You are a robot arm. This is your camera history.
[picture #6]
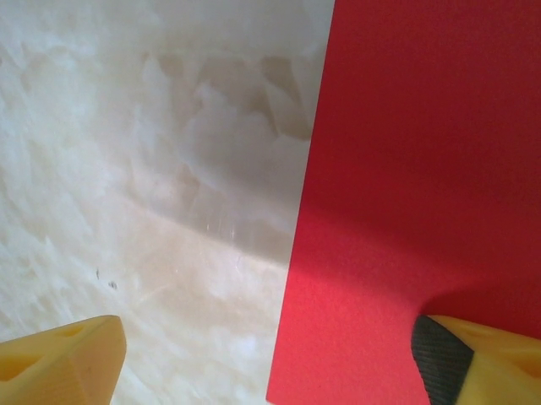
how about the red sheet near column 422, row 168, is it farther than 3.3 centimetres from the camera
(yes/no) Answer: yes
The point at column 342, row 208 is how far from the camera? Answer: 9.4 centimetres
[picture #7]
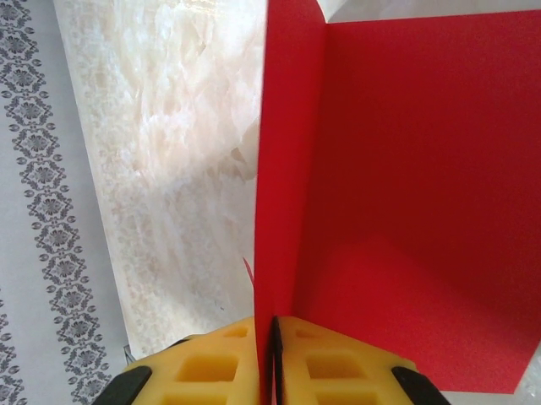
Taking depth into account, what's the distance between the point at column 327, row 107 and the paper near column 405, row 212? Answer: 4.4 centimetres
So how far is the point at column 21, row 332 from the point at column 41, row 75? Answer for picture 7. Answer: 46.4 centimetres
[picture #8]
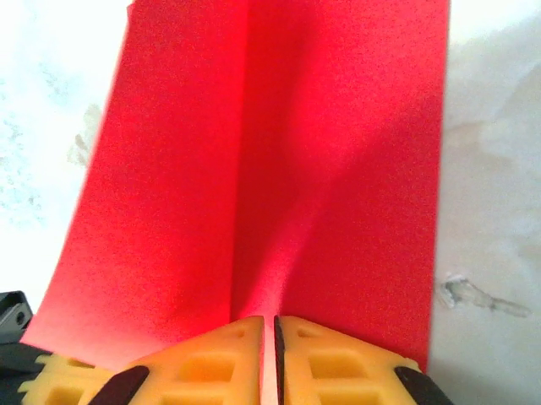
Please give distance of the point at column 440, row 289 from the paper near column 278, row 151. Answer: 4.8 centimetres
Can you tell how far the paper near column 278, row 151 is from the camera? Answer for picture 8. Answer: 8.5 centimetres
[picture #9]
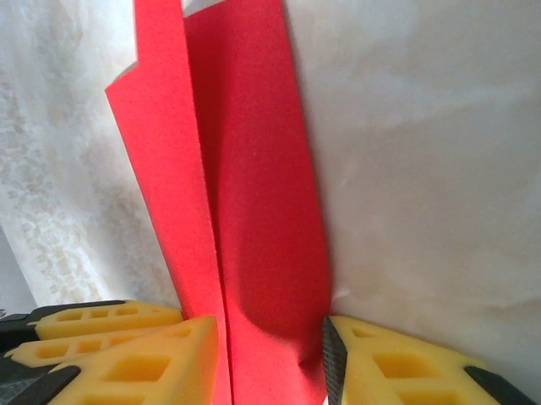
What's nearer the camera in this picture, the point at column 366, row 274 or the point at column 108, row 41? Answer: the point at column 366, row 274
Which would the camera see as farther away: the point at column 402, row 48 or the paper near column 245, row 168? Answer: the paper near column 245, row 168
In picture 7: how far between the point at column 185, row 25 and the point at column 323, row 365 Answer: 21.5 centimetres
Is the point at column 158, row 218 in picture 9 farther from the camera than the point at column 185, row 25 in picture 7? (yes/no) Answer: no
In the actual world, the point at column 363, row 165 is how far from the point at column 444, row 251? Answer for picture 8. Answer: 2.2 centimetres
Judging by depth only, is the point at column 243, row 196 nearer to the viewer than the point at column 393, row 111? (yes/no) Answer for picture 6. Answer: no
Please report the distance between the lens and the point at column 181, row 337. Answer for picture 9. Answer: 7.7 centimetres
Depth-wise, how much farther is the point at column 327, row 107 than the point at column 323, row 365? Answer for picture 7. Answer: 4.3 centimetres
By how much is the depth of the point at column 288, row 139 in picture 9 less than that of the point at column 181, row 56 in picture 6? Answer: 2.1 centimetres
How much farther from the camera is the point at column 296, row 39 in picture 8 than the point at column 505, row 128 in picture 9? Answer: 2.3 centimetres
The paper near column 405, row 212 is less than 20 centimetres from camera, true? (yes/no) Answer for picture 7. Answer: yes
